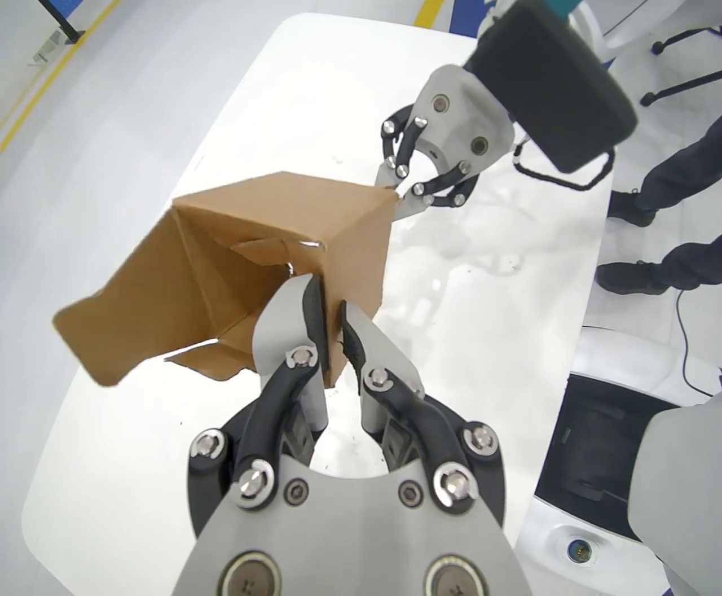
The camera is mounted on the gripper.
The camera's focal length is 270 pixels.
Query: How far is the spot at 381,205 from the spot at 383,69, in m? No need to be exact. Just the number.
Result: 0.42
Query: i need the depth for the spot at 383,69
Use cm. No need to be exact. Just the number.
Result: 42
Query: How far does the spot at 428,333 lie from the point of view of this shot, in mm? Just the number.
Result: 324
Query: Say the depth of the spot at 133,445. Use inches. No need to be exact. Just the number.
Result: 13
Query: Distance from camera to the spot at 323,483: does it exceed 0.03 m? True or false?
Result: true
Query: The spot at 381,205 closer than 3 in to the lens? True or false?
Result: false
